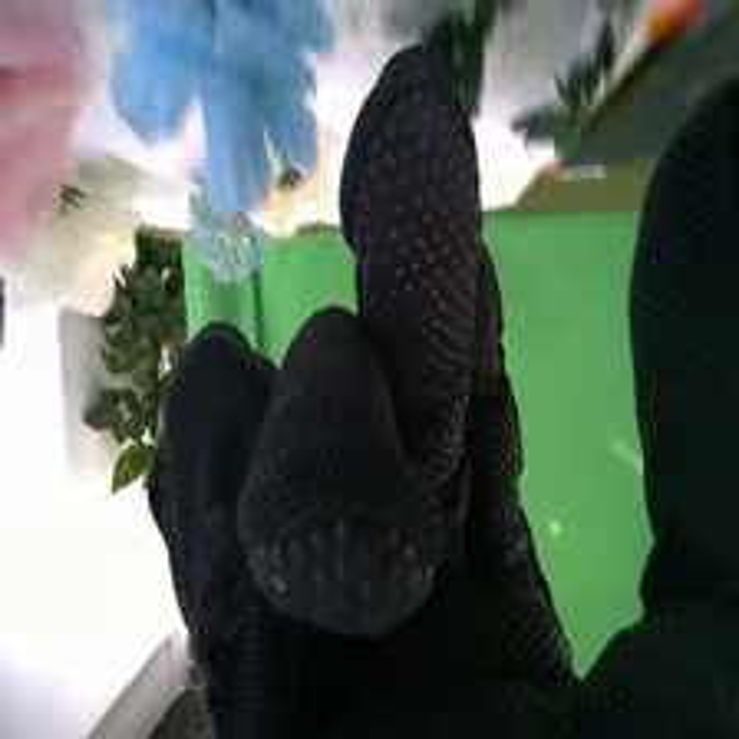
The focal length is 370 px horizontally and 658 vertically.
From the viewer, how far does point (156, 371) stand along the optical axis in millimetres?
2757

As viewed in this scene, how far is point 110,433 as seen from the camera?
2656 millimetres

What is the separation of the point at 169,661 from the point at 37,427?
58.65 inches

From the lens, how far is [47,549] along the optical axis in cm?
247.7

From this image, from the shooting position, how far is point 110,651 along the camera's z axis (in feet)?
8.471

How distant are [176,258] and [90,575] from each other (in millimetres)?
1357

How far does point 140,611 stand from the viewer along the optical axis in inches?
107.31

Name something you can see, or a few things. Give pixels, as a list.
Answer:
- blue flower (249,100)
- pink flower (34,123)
- cream flower (90,216)

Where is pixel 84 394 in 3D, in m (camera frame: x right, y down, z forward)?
(-1.974, 0.106, 2.522)

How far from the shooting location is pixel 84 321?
2.513 metres

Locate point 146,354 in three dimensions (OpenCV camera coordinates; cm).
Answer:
(-165.8, -5.0, 271.2)

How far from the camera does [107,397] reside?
2.630 m

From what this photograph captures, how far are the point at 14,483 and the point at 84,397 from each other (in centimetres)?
51.8

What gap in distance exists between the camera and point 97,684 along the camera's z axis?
8.340 feet

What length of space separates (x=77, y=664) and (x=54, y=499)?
653mm
